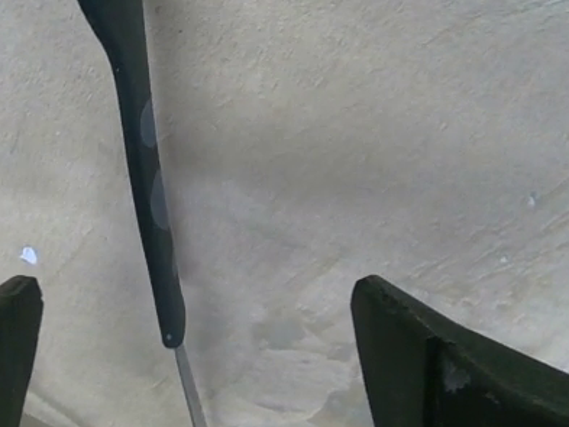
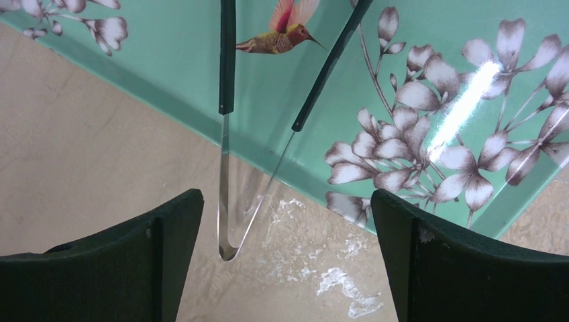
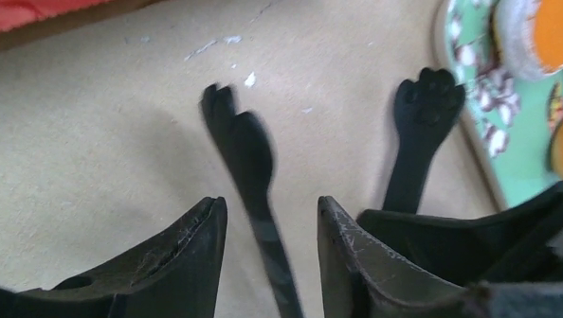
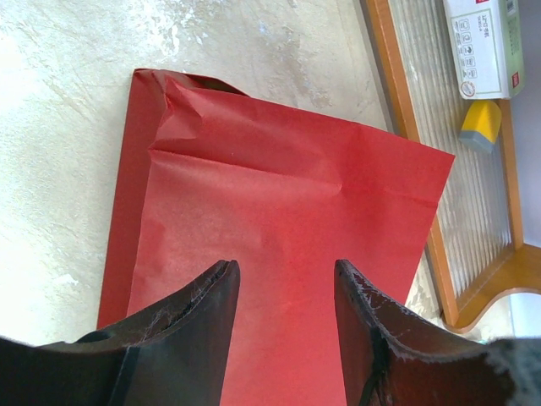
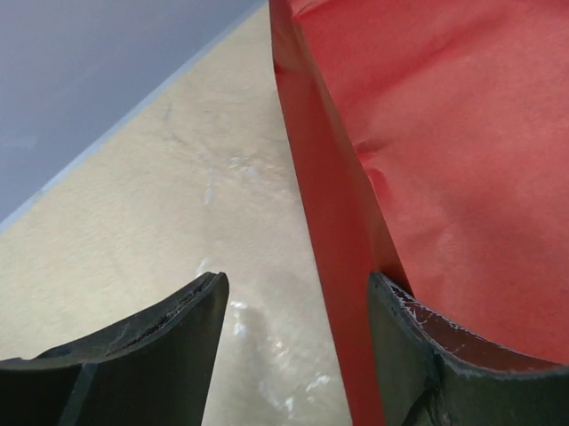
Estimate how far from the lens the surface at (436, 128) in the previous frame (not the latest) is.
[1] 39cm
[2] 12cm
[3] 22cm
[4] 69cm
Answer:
[1]
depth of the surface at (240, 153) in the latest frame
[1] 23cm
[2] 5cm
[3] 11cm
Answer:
[1]
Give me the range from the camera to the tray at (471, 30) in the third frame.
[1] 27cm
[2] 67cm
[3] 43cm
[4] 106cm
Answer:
[1]
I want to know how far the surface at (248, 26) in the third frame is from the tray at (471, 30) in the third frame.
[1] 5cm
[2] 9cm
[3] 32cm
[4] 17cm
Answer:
[4]
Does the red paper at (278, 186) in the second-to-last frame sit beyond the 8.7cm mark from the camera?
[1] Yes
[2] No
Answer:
[1]
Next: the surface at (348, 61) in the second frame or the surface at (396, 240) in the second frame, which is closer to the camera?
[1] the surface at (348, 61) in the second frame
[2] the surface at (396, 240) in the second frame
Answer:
[2]
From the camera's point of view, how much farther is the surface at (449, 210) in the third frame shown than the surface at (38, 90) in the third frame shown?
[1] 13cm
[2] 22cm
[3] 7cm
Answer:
[1]
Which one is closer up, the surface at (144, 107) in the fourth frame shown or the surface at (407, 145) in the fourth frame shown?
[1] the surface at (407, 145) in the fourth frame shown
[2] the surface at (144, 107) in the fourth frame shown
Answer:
[2]
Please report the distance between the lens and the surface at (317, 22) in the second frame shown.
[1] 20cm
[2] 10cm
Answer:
[1]
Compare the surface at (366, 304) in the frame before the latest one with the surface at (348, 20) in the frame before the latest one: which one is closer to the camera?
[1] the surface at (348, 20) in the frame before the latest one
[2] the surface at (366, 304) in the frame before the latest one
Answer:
[2]
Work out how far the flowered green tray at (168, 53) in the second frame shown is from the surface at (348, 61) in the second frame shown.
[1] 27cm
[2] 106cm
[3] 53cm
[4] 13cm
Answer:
[4]
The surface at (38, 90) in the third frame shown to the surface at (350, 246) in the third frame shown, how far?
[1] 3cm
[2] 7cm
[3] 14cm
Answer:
[3]
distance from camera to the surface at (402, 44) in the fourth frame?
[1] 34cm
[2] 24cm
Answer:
[1]
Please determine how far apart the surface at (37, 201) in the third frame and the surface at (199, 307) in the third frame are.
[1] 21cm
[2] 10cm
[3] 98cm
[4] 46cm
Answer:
[2]
